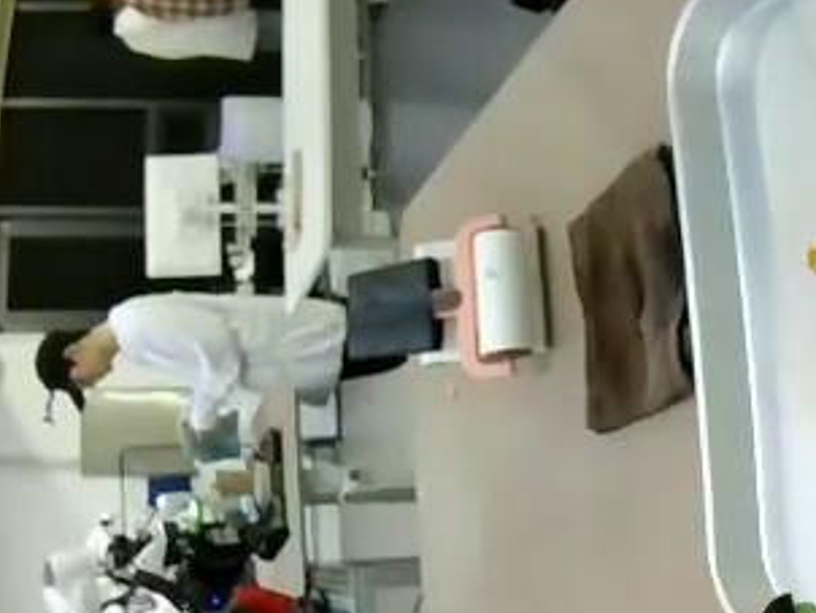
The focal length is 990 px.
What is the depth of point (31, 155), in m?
6.425
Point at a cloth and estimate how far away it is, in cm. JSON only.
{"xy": [625, 238], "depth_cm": 66.1}
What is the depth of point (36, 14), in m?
6.542
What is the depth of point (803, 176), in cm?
48.2
